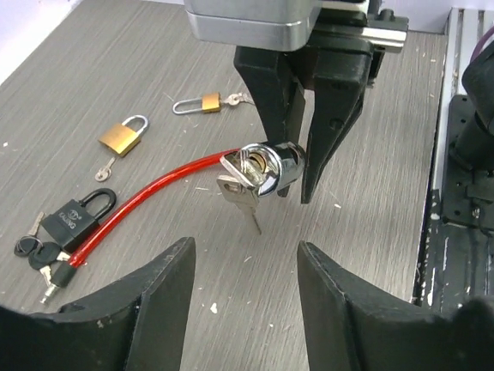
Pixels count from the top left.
[request] Would you say the brass padlock at column 121, row 139 is left or right of the gripper?
[reply] Left
[request] The key at column 238, row 195 — depth?
[reply] 15.3cm
[request] I need the approach-axis distance from the fingertips to the brass padlock at column 121, row 139.
[reply] 28.8cm
[request] Can you see if the black padlock at column 71, row 225 is left of the fingertips?
[reply] Yes
[request] How far left/right must the TCP travel to sit in line with the key at column 238, row 195?
[reply] Left by 0.3cm
